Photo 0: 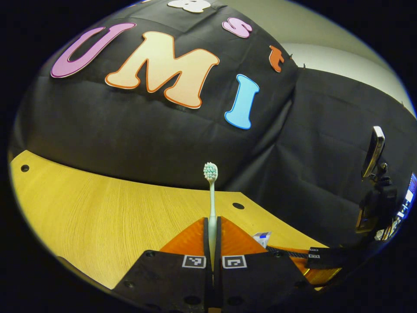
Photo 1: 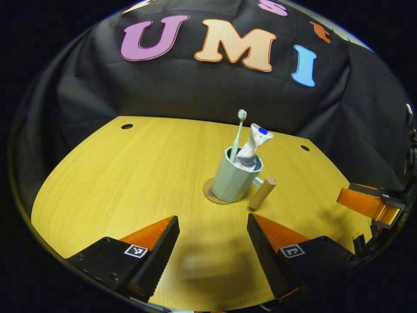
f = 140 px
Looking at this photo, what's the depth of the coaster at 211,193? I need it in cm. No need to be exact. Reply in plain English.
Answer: The coaster at 211,193 appears at a camera distance of 25 cm.
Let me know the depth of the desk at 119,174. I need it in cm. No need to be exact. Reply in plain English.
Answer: As far as I can tell, the desk at 119,174 is 27 cm from the camera.
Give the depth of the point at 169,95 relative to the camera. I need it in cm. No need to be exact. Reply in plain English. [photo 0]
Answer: Along the camera's viewing axis, the point at 169,95 is 43 cm out.
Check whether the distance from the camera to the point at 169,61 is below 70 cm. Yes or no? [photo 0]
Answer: Yes
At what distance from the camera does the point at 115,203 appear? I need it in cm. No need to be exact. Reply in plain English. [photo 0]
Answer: From the lens, the point at 115,203 is about 30 cm away.
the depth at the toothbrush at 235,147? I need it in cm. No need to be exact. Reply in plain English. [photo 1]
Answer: The range from the camera to the toothbrush at 235,147 is 21 cm.
